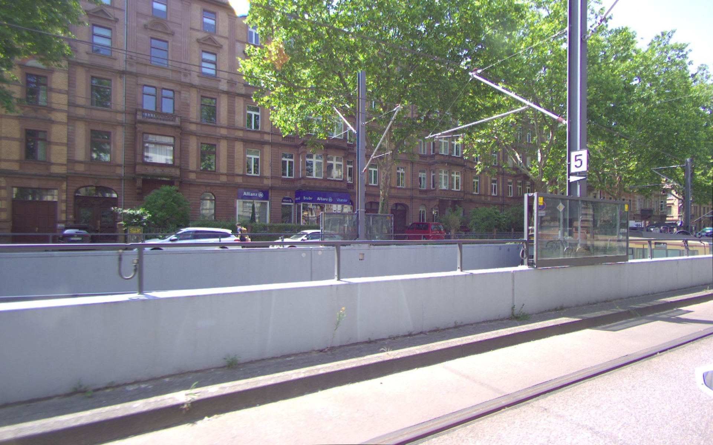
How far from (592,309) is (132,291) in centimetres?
1075

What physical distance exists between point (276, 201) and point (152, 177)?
31.6 ft

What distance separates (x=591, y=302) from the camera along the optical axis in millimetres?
6723

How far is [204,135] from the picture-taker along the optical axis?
2933cm

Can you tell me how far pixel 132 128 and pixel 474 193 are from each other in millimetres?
36263

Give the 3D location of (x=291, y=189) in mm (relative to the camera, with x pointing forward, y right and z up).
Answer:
(32774, -6099, 3077)

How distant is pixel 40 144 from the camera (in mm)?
24588

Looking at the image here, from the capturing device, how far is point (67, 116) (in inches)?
977

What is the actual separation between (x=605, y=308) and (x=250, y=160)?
29.4 m

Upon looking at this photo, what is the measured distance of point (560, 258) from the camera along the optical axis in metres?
6.39

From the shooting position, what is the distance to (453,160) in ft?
137

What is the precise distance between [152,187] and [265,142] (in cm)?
956

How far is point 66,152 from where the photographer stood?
24.8 meters

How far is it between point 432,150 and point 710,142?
32591 mm

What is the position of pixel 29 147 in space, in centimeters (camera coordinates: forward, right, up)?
(2834, -2554, 582)

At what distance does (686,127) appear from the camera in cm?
3598

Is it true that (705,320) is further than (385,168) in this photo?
No

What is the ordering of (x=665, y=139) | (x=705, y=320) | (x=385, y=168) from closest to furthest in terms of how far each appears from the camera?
(x=705, y=320) < (x=385, y=168) < (x=665, y=139)

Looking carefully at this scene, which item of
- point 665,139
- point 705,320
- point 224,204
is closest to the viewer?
point 705,320

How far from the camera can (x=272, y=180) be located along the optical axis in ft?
105

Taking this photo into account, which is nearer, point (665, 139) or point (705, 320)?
point (705, 320)

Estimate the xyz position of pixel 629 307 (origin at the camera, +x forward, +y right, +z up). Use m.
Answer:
(6.48, 4.80, -1.41)
